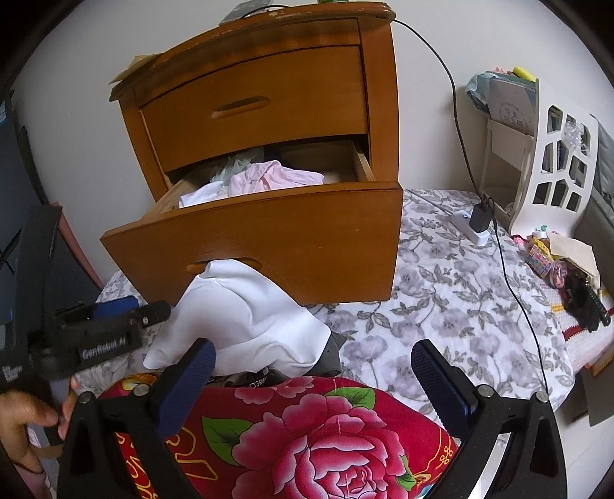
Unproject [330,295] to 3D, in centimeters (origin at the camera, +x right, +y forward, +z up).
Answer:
(2.4, 27.9, -3.0)

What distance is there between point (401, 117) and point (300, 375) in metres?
0.733

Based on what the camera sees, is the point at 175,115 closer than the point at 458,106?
Yes

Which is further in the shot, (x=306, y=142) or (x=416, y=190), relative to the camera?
(x=416, y=190)

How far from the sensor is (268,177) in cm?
32.2

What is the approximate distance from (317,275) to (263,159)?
284mm

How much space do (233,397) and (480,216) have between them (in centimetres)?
59.9

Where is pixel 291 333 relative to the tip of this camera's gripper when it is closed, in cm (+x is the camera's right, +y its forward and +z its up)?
(-2.6, 17.3, -4.6)

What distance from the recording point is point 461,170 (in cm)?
65.6

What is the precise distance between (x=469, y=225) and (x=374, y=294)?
0.426 m

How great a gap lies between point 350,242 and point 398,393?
0.244 m

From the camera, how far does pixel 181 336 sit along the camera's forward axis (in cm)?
22.3

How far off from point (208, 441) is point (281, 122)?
1.335ft

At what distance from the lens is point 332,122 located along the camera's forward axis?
0.308 m

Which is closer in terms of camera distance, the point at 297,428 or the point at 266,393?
the point at 297,428

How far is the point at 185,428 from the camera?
146 millimetres

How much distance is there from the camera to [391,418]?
6.96 inches

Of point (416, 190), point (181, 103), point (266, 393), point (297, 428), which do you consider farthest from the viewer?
point (416, 190)

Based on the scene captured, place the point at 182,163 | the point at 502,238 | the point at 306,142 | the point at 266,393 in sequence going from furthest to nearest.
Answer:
the point at 502,238
the point at 306,142
the point at 182,163
the point at 266,393

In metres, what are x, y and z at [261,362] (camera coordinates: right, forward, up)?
(-0.061, 0.274, -0.115)

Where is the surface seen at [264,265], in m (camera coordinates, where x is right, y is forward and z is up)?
(-0.050, 0.251, 0.005)

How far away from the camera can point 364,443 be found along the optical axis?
0.465 feet

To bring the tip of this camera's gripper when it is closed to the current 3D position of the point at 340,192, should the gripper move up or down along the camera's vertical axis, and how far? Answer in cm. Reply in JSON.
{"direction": "up", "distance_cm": 10.1}

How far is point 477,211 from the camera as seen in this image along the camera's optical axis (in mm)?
449

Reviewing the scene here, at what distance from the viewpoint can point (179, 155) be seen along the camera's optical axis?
0.346m

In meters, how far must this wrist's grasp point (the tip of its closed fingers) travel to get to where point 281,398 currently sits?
0.099

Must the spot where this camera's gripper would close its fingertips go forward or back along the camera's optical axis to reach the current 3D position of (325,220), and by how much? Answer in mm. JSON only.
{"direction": "forward", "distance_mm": 76}
